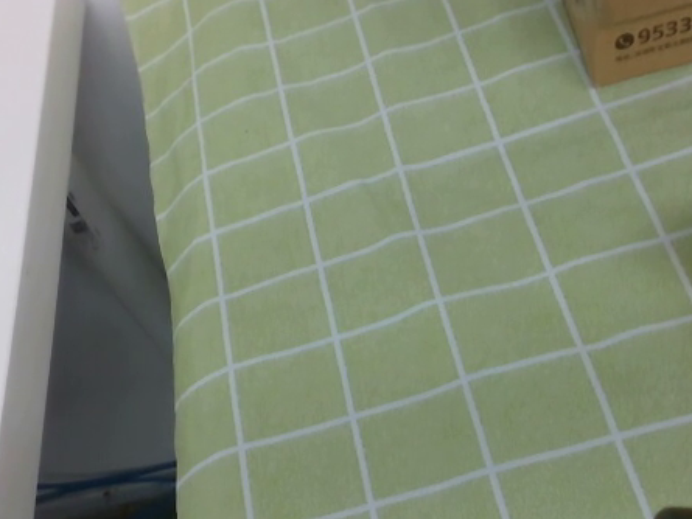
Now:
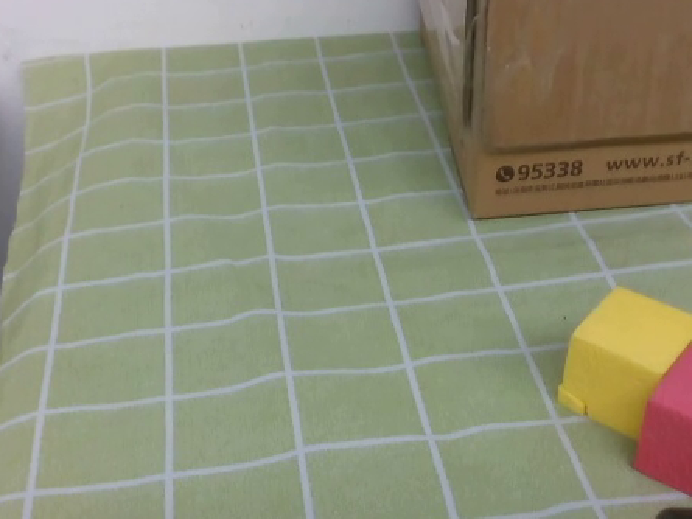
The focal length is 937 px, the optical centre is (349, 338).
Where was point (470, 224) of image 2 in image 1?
[592, 93]
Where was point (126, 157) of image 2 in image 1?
[238, 70]
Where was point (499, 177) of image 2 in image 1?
[619, 45]
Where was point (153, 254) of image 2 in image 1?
[288, 181]
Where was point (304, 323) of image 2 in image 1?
[443, 240]
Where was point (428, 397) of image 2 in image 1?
[574, 305]
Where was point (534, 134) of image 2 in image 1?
[651, 1]
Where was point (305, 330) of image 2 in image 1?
[446, 247]
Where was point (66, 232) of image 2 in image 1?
[203, 168]
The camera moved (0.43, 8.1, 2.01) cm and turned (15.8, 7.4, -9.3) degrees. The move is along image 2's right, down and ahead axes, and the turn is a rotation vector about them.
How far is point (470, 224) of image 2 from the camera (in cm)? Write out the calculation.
Match in image 1: (592, 93)
Lens distortion: small
With the camera's turn undone = (592, 93) rotated by (-15.8, -7.4, 9.3) degrees = (475, 389)
Parallax in y = 389 − 224 = 165 px
Pixels from centre = 389 − 338 = 51 px
Depth = (focal length × move down − pixels from centre × move ahead) / parallax = (937 × 8.1 − 51 × 2.01) / 165 = (7589.7 − 102.51) / 165 = 7487.19 / 165 = 45.4 cm
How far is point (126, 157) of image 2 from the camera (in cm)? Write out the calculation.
Match in image 1: (238, 70)
Lens distortion: small
With the camera's turn undone = (238, 70) rotated by (-15.8, -7.4, 9.3) degrees = (143, 308)
Parallax in y = 308 − 157 = 151 px
Pixels from centre = 308 − 338 = -30 px
Depth = (focal length × move down − pixels from centre × move ahead) / parallax = (937 × 8.1 − (-30) × 2.01) / 151 = (7589.7 − (-60.3)) / 151 = 7650 / 151 = 50.7 cm
